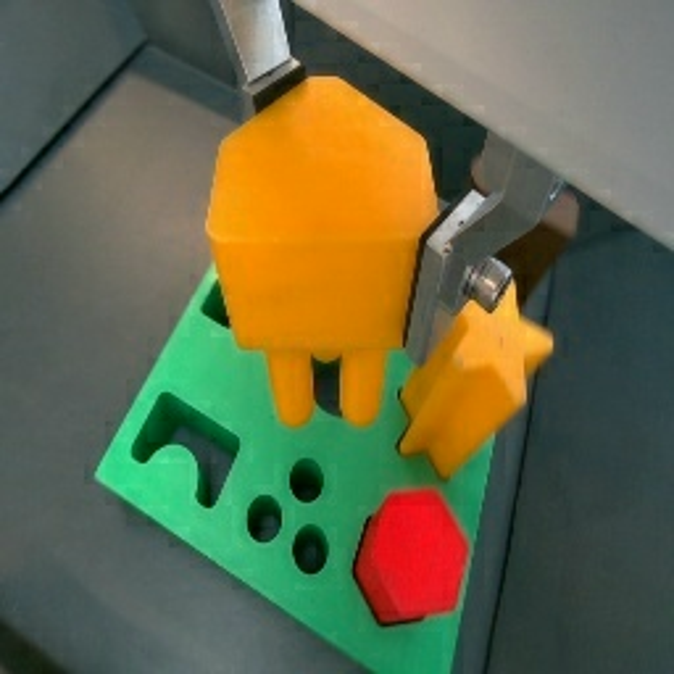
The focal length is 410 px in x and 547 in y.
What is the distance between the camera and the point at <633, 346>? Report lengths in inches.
About 12.1 in.

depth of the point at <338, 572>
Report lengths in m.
About 0.245 m.

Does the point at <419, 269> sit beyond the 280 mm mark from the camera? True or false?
False.

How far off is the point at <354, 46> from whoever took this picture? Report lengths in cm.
About 39.4 cm.

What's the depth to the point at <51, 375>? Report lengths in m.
About 0.324 m.

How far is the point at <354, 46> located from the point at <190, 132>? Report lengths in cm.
About 18.2 cm.

